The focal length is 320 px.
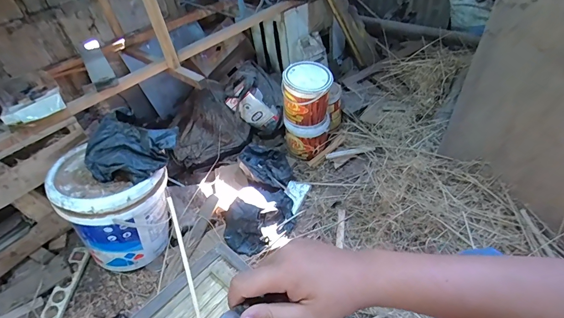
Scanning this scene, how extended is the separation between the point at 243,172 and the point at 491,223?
33.85 inches

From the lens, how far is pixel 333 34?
1.81 metres

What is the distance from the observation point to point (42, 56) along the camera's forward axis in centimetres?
134.4

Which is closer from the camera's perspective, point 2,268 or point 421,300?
point 421,300

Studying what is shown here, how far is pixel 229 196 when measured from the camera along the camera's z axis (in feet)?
3.84

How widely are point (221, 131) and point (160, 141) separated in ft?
1.76

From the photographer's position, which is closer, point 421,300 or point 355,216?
point 421,300

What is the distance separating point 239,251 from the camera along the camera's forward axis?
3.428 feet

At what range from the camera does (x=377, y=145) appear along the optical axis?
129.4cm

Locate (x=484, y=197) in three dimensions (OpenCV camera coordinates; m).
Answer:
(0.666, 0.127, 1.057)

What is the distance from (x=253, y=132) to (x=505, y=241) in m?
1.05

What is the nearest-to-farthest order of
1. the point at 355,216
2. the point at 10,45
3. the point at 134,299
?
the point at 134,299 < the point at 355,216 < the point at 10,45

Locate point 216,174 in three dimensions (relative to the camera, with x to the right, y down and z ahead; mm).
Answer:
(-261, 63, 1290)

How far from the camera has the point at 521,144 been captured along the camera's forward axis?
102.0 centimetres

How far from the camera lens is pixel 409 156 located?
3.883 feet

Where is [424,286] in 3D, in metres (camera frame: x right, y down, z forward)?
(0.138, 0.123, 0.311)

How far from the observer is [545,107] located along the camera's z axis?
0.95 metres

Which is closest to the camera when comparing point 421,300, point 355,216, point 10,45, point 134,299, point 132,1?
point 421,300

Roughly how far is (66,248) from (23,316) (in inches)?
8.61

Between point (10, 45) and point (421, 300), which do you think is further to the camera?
point (10, 45)

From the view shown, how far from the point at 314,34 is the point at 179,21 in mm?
652

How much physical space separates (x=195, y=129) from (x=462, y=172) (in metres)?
1.07

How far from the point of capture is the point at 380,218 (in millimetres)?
1062
